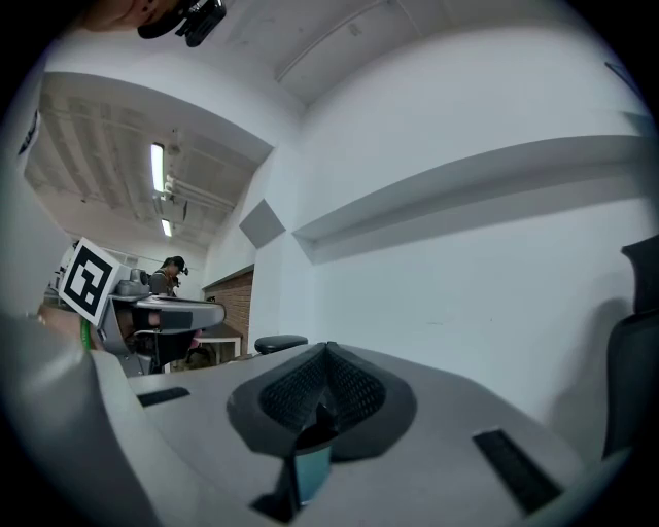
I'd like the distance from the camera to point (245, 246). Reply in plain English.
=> Close to 139.4 centimeters.
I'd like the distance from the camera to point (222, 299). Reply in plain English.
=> Close to 218.6 centimeters.
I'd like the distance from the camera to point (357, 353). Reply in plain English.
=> Close to 9.5 centimeters.
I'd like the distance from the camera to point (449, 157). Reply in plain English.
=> Close to 31.3 centimeters.
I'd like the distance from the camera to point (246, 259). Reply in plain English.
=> Close to 128.2 centimeters.
